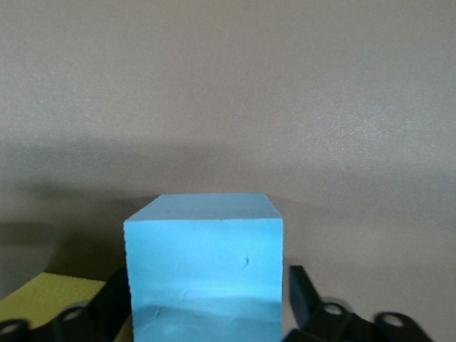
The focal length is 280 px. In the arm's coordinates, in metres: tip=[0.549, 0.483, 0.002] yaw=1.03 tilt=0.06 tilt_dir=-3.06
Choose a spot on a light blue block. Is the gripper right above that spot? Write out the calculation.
Light blue block: at (205, 267)
Going straight down, the gripper lands at: (211, 272)
Gap right in the picture ≈ 0.003 m
Gap up in the picture ≈ 0.028 m
Picture right, in the arm's axes = (cos(yaw), sin(yaw)) = (cos(1.03), sin(1.03)) = (0.515, 0.857)
Picture up, in the arm's axes = (-sin(yaw), cos(yaw)) = (-0.857, 0.515)
Move = gap right × picture right + gap up × picture up = 0.003 × (0.515, 0.857) + 0.028 × (-0.857, 0.515) = (-0.022, 0.017) m
Goal = tip + move = (0.549, 0.483) + (-0.022, 0.017) = (0.527, 0.500) m
Length of the move = √((-0.022)² + 0.017²) = 0.028 m
Lined up (within 0.02 m)? 0.028 ≥ 0.02, so no
